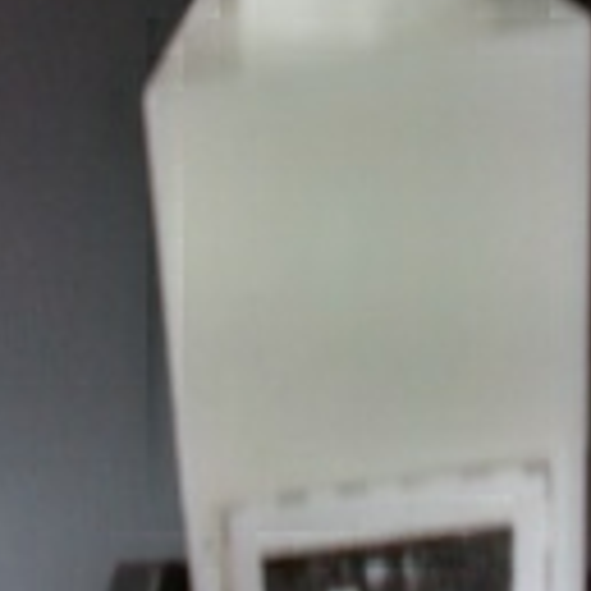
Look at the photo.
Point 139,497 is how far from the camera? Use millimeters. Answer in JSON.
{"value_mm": 100}
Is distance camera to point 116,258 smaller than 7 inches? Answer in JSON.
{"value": true}
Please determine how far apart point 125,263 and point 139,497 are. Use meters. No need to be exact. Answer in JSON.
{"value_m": 0.02}
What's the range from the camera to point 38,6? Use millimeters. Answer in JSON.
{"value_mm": 86}
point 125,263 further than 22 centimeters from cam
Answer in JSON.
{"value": false}
